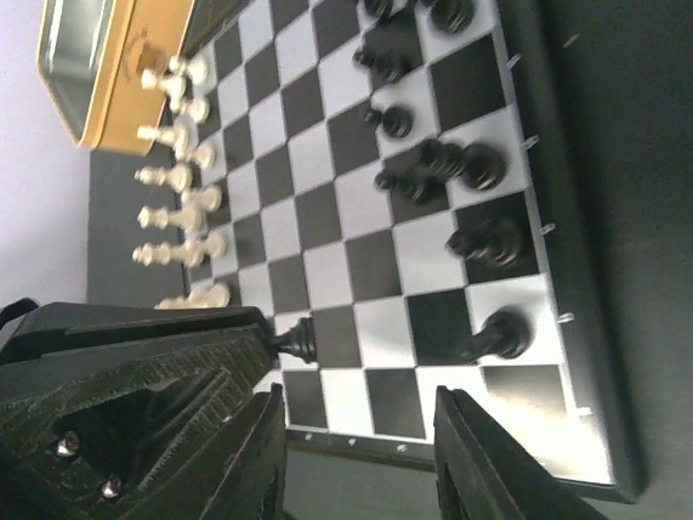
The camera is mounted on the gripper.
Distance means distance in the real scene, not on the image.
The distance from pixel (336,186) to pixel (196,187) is 14.3 cm.
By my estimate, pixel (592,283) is 15.9 cm from the camera.
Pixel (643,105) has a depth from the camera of 15.8 cm.
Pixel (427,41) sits 19.8 cm from the camera.
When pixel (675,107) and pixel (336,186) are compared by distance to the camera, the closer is pixel (675,107).
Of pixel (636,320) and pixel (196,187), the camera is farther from pixel (196,187).
